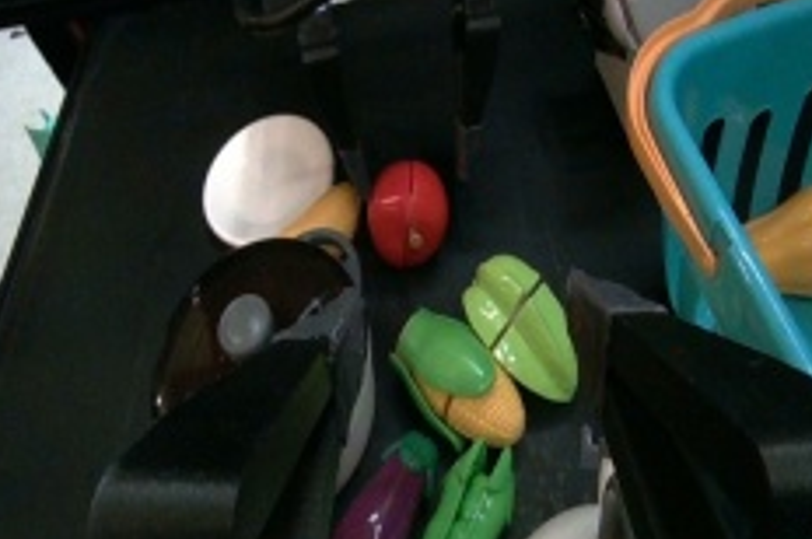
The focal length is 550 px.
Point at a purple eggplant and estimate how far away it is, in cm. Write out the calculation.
Position in the image: (376, 530)
Edges: (351, 503), (411, 532)
Size in pixels = sqrt((411 - 351)**2 + (532 - 503)**2) = 67 px
Real size ~ 3.2 cm
Depth = focal length * real size / size in pixels = 550 * 3.2 / 67 = 26.3 cm
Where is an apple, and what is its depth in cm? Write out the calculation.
Position in the image: (411, 208)
Edges: (369, 213), (449, 213)
Size in pixels = 449 - 369 = 80 px
Real size ~ 5.3 cm
Depth = focal length * real size / size in pixels = 550 * 5.3 / 80 = 36.4 cm
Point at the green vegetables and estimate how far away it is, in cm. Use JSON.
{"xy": [505, 341], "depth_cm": 31.3}
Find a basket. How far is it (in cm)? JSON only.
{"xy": [782, 145], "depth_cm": 32.1}
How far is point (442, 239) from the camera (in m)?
0.39
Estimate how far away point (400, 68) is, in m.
0.48
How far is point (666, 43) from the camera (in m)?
0.28
